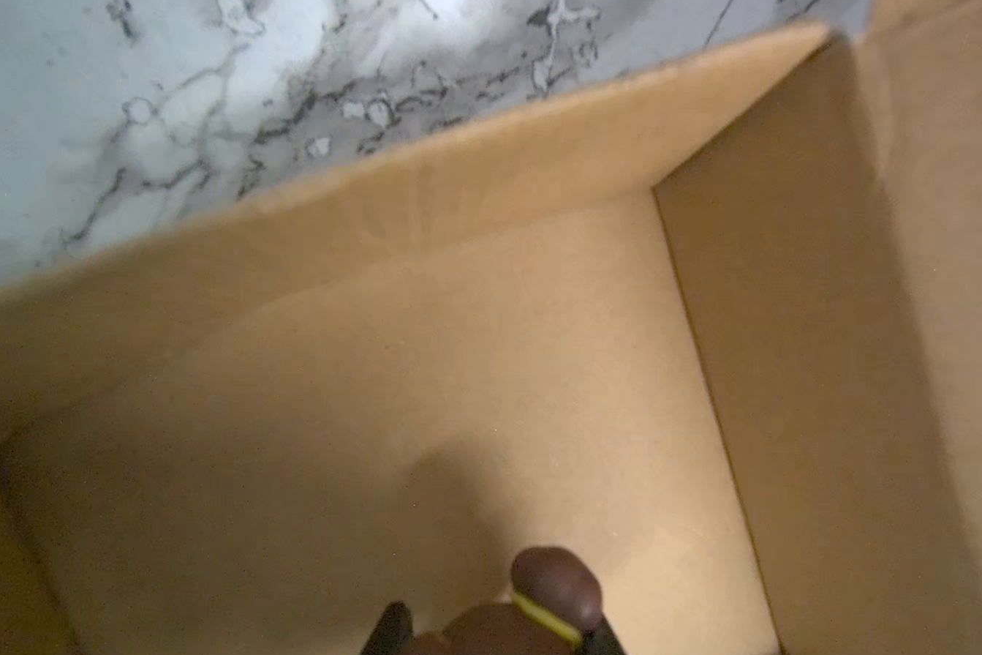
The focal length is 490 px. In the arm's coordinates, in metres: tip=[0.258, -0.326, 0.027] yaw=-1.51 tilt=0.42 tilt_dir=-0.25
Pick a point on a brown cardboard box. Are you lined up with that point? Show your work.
Brown cardboard box: pixel (118, 484)
Going straight down, the gripper lands at: (484, 639)
Offset right in the image ≈ -0.074 m
Offset up in the image ≈ 0.026 m
Image right, in the arm's axes = (cos(yaw), sin(yaw)) = (cos(-1.51), sin(-1.51)) = (0.061, -0.998)
Image up, in the arm's axes = (-sin(yaw), cos(yaw)) = (0.998, 0.061)
Move = offset right · image right + offset up · image up = -0.074 · (0.061, -0.998) + 0.026 · (0.998, 0.061) = (0.021, 0.075) m
Goal = tip + move = (0.258, -0.326) + (0.021, 0.075) = (0.279, -0.251) m
Length of the move = √(0.021² + 0.075²) = 0.078 m
Lined up (within 0.02 m)? 0.078 ≥ 0.02, so no
